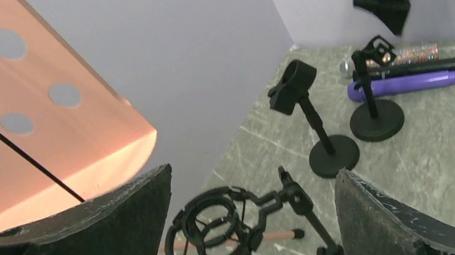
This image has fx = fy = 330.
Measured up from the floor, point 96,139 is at 453mm.
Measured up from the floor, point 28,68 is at 519mm.
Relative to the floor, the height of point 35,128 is 484mm.
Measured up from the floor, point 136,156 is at 432mm.
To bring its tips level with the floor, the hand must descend 455mm.
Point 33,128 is 485mm above the floor.
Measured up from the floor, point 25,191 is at 444mm.
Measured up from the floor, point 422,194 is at 0mm.
